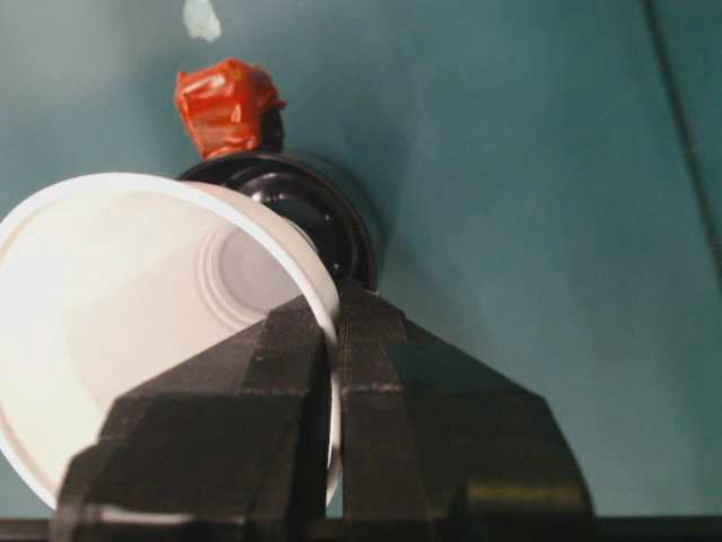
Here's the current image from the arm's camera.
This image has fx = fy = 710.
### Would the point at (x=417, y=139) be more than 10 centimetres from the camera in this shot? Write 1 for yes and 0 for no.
1

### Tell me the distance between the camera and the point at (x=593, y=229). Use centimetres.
26.2 centimetres

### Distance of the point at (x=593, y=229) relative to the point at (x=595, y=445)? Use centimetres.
8.6 centimetres

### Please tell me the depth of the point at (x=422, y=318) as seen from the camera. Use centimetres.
27.3 centimetres

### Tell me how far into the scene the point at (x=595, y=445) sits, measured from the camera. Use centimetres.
27.9 centimetres

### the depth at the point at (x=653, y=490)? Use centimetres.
28.1 centimetres

